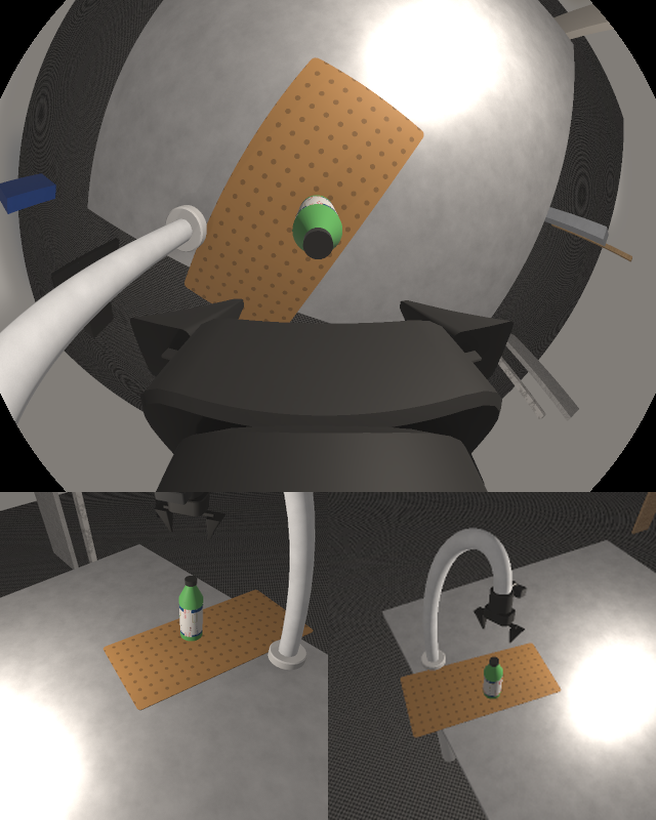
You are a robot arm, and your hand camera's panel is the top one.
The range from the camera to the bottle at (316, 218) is 244mm.
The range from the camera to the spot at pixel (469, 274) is 452mm.
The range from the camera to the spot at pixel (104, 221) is 1184mm.
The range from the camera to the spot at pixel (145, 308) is 1464mm.
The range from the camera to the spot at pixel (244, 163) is 348mm.
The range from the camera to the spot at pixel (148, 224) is 368mm.
